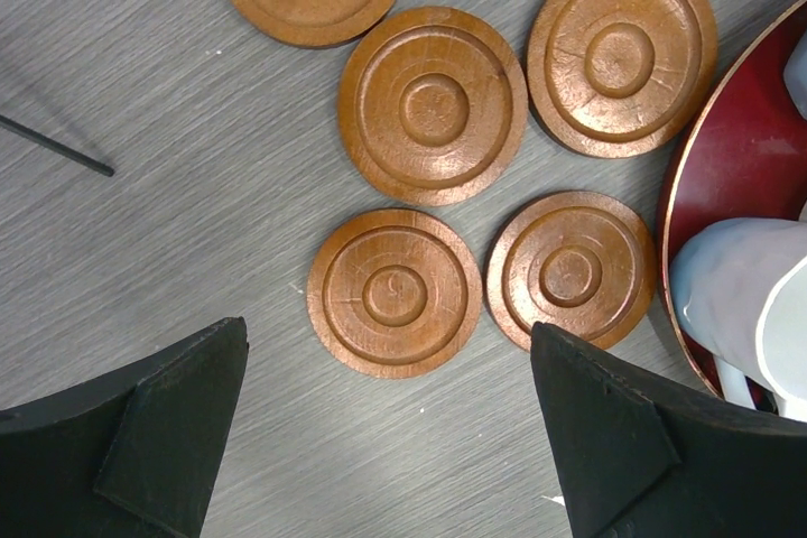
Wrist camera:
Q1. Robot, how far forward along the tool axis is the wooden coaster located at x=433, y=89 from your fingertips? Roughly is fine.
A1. 7 in.

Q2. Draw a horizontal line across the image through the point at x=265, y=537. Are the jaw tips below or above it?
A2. Above.

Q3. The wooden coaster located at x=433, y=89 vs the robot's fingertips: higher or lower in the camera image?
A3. Higher.

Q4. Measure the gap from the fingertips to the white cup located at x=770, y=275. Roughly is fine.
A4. 8 in.

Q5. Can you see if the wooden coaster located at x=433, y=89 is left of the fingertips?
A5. No.

